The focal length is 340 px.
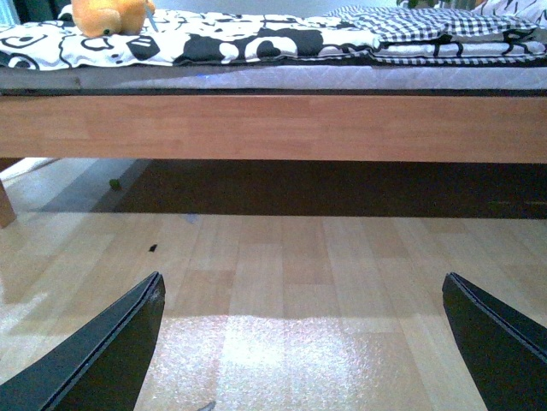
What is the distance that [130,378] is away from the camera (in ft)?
0.269

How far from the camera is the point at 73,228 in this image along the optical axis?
1.051 meters

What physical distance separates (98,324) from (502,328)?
93 mm

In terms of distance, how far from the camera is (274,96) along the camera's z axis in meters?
0.802

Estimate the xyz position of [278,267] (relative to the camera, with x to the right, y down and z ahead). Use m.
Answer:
(0.013, 0.156, 0.913)

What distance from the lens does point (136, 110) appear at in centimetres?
81.1

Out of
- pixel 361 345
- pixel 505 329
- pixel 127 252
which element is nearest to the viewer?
pixel 505 329

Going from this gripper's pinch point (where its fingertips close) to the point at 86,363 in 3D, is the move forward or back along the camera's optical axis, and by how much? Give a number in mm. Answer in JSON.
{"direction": "back", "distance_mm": 34}

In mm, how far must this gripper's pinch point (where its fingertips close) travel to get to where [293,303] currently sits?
733

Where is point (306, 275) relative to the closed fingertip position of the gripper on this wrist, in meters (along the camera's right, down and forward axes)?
(0.079, 0.150, 0.791)

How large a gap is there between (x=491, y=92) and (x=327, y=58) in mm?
412

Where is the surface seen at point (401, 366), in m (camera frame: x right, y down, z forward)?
(0.245, 0.301, 0.646)

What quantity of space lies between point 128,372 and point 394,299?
2.688 feet

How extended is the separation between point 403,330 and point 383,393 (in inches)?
6.66

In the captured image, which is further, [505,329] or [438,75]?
[438,75]

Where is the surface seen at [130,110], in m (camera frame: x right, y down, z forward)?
(-0.342, -0.237, 0.810)

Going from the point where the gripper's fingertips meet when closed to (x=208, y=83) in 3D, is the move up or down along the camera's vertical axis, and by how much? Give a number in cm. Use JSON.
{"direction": "up", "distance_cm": 32.8}

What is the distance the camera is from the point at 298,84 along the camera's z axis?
824 millimetres

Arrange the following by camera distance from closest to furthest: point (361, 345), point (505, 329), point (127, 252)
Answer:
point (505, 329) < point (361, 345) < point (127, 252)

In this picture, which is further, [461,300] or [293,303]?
[293,303]

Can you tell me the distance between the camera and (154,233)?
1.029m

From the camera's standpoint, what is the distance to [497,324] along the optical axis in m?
0.079

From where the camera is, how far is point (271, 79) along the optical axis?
81.9 cm

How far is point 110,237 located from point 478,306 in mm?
1076

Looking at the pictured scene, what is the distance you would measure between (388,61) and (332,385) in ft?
2.374

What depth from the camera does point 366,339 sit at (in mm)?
708

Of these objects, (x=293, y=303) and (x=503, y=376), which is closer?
(x=503, y=376)
